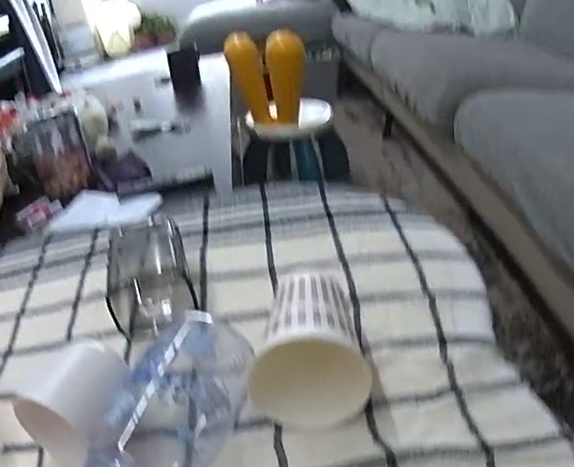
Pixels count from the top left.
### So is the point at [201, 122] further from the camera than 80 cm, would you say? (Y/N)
Y

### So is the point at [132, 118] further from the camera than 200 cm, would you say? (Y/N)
N

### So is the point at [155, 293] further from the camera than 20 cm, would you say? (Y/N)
Y

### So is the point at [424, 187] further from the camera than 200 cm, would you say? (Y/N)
N

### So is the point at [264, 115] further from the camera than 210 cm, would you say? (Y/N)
N

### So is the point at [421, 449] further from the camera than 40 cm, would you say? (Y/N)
N

